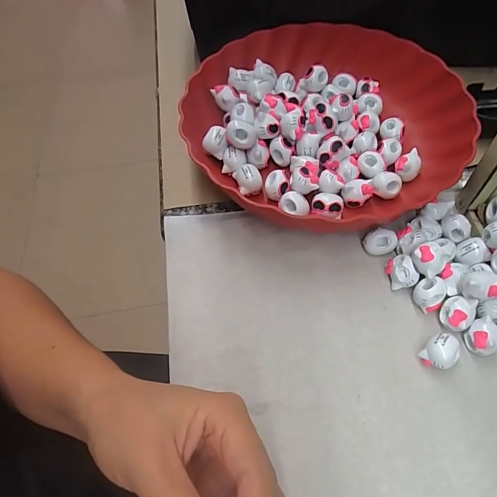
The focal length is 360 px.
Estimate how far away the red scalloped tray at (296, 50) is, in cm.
32.6
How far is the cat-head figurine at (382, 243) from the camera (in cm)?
28.7
